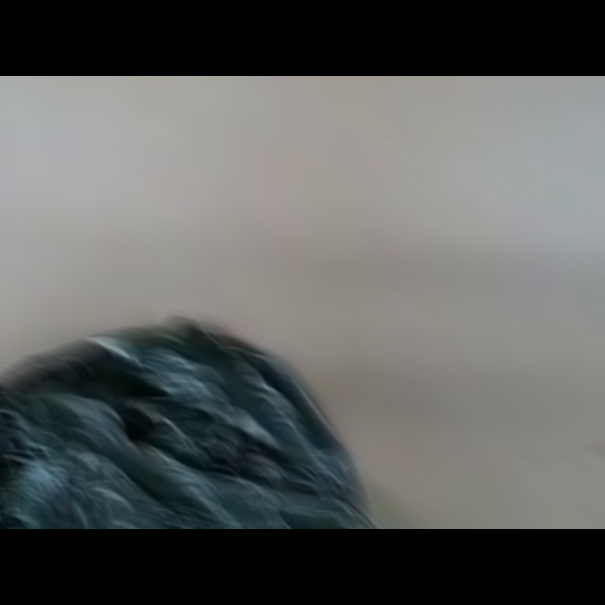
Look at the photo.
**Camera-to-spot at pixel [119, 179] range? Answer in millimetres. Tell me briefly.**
530 mm or so.

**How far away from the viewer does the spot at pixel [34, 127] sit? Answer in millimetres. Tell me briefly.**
That's 517 mm.

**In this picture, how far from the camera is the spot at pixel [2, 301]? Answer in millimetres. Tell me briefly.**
It's 530 mm away.

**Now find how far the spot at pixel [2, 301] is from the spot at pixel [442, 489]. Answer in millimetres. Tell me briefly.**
Approximately 380 mm.

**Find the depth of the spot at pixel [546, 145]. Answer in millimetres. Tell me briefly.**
The depth is 568 mm.

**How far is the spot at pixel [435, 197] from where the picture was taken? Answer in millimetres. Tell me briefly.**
Roughly 562 mm from the viewpoint.

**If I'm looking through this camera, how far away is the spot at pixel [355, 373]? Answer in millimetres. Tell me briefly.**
Roughly 572 mm.

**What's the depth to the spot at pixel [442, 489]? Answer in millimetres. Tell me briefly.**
Approximately 595 mm.

